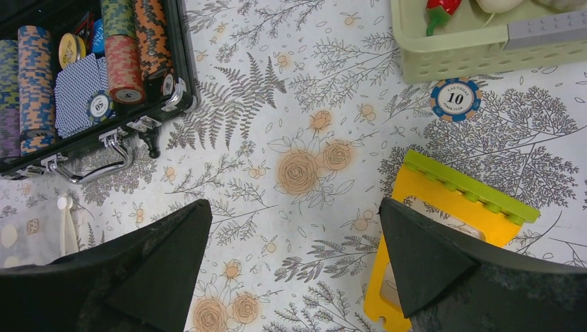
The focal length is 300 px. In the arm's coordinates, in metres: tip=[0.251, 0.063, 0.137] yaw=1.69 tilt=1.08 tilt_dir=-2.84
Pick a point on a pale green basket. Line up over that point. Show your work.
Pale green basket: at (477, 59)
Spot straight below the gripper: (343, 214)
Error right in the picture ≈ 0.113 m
Error up in the picture ≈ 0.112 m
Picture right, in the arm's axes = (cos(yaw), sin(yaw)) = (cos(1.69), sin(1.69)) = (-0.119, 0.993)
Picture up, in the arm's axes = (-sin(yaw), cos(yaw)) = (-0.993, -0.119)
Move = error right × picture right + error up × picture up = 0.113 × (-0.119, 0.993) + 0.112 × (-0.993, -0.119) = (-0.125, 0.099) m
Goal = tip + move = (0.251, 0.063) + (-0.125, 0.099) = (0.126, 0.162) m
Length of the move = √((-0.125)² + 0.099²) = 0.159 m
Already lined up (within 0.02 m)? 0.159 ≥ 0.02, so no
